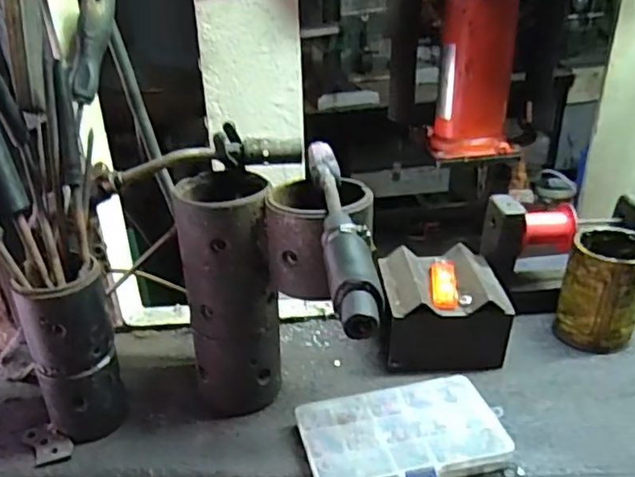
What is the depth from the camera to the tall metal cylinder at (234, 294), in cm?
57.7
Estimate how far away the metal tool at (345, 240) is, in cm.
42.3
